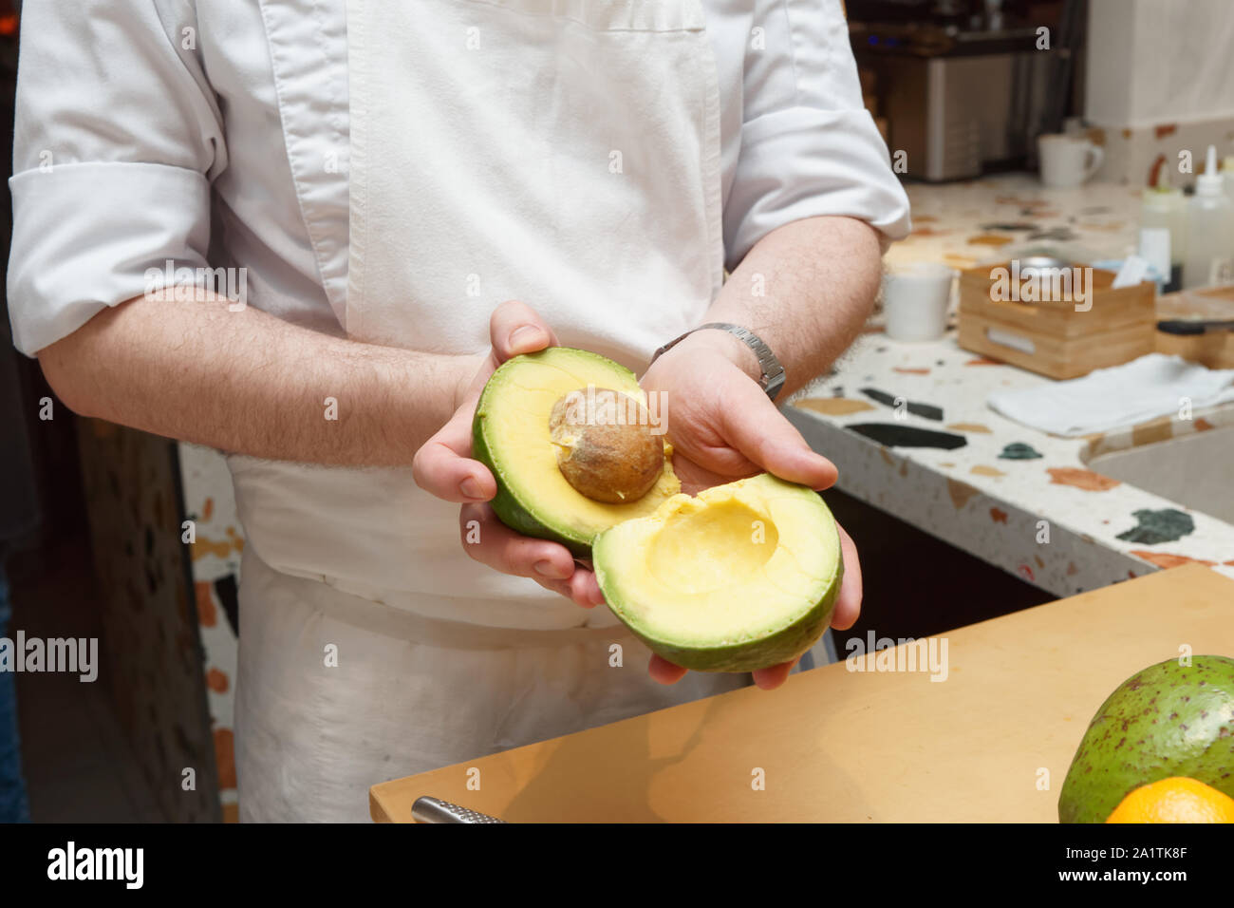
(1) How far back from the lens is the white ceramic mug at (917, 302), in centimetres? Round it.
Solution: 179 centimetres
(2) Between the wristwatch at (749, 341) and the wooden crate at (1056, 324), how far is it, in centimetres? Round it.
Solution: 70 centimetres
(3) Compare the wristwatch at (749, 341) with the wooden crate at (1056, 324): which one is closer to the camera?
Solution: The wristwatch
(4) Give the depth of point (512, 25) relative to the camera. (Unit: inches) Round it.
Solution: 42 inches
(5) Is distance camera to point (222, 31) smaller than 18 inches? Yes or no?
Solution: No
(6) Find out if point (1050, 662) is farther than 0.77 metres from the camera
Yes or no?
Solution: Yes
